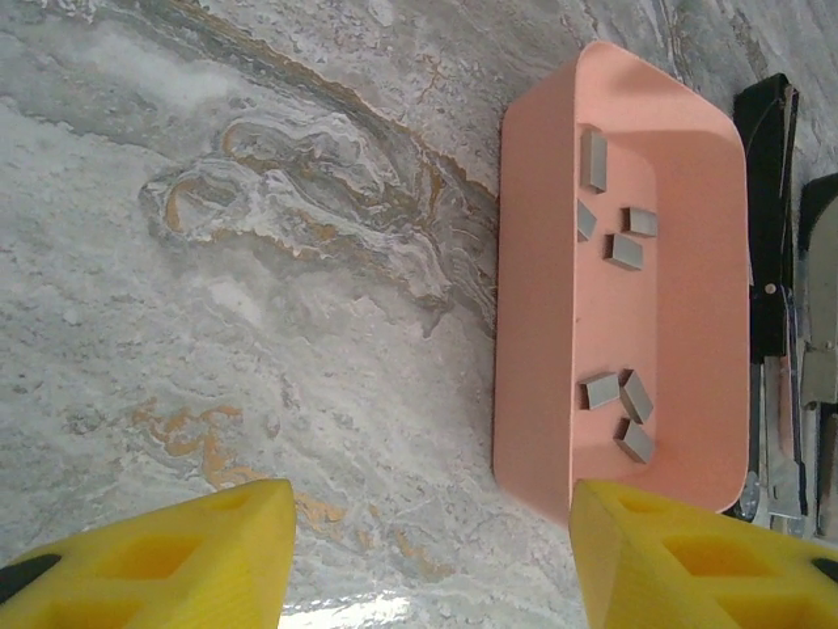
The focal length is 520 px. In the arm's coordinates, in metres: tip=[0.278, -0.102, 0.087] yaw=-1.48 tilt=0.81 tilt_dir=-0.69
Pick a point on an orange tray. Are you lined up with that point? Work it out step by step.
Orange tray: at (644, 330)
Spot straight below the gripper: (282, 451)
Offset right in the picture ≈ 0.192 m
Offset up in the picture ≈ 0.044 m
Picture right, in the arm's axes = (cos(yaw), sin(yaw)) = (cos(-1.48), sin(-1.48)) = (0.091, -0.996)
Picture up, in the arm's axes = (-sin(yaw), cos(yaw)) = (0.996, 0.091)
Move = offset right * picture right + offset up * picture up = 0.192 * (0.091, -0.996) + 0.044 * (0.996, 0.091) = (0.061, -0.187) m
Target = tip + move = (0.278, -0.102) + (0.061, -0.187) = (0.339, -0.289) m
Length of the move = sqrt(0.061^2 + (-0.187)^2) = 0.197 m
Lined up (within 0.02 m)? 0.197 >= 0.02, so no
